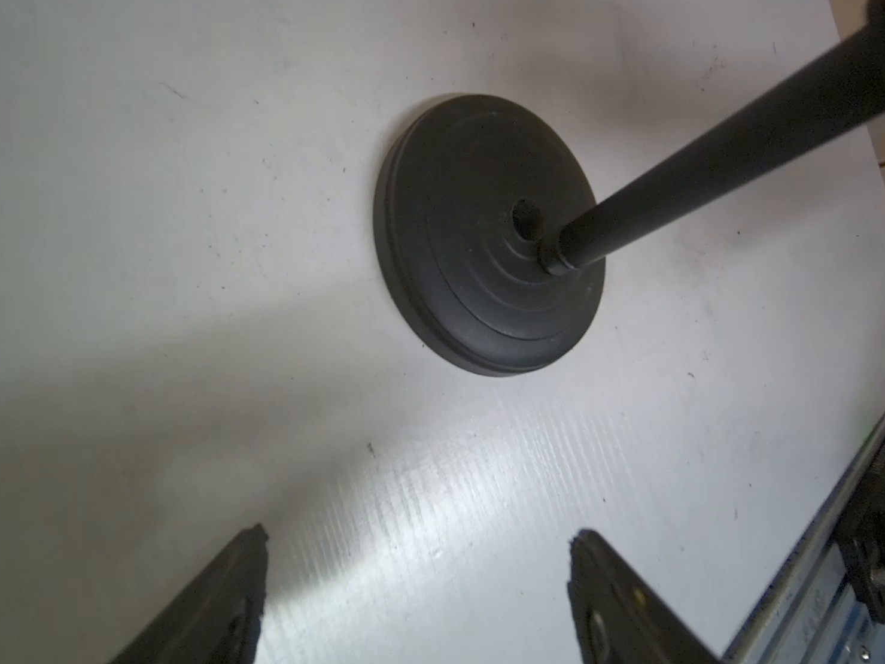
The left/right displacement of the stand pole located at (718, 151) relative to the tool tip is 0.08 metres right.
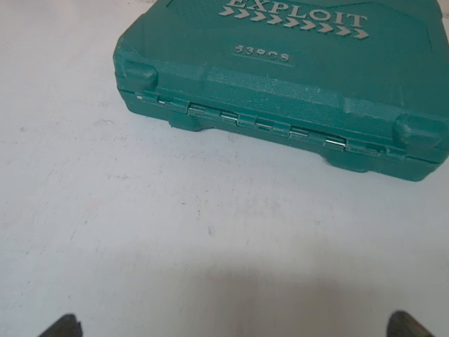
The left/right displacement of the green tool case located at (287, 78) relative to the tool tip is 0.04 metres right.
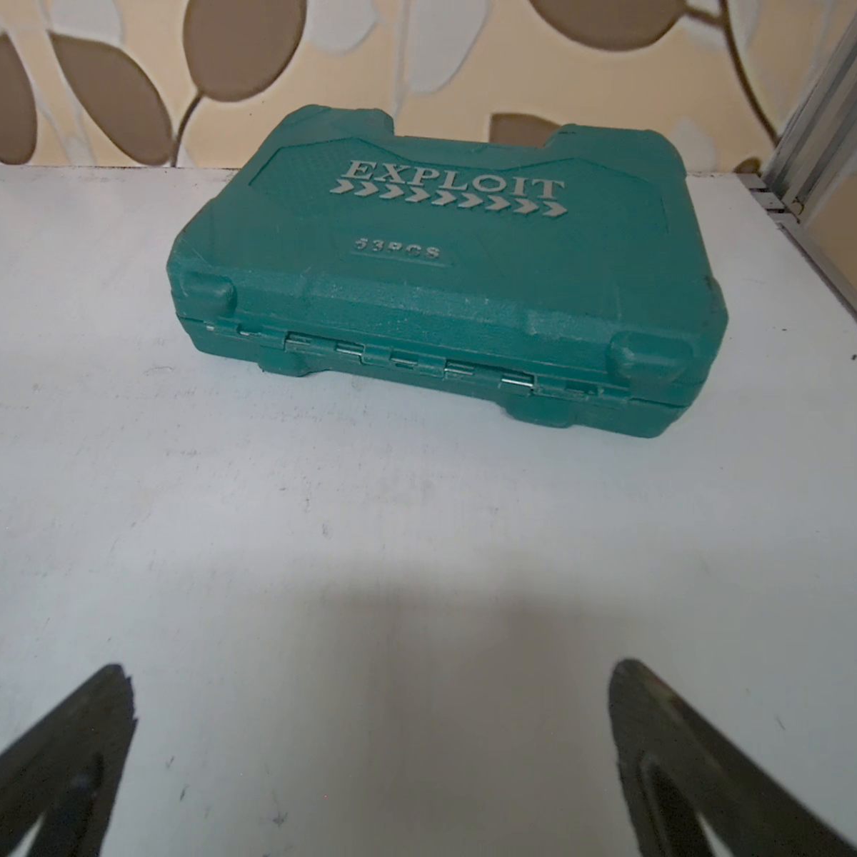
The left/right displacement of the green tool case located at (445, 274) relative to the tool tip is 0.03 metres right.
